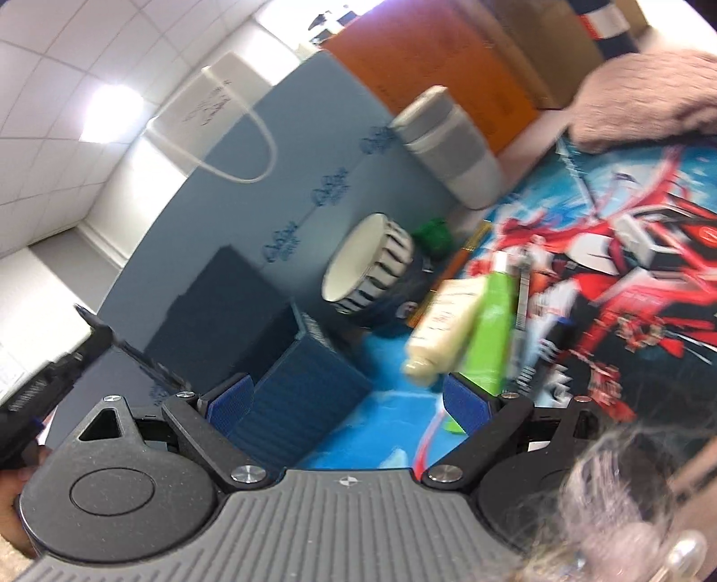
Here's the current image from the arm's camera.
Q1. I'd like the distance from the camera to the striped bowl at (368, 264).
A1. about 323 millimetres

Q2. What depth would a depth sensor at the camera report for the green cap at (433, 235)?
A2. about 356 millimetres

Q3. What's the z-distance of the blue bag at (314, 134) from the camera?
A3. about 355 millimetres

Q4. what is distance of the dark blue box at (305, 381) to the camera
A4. about 297 millimetres

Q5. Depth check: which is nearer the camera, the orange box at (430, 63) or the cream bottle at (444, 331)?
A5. the cream bottle

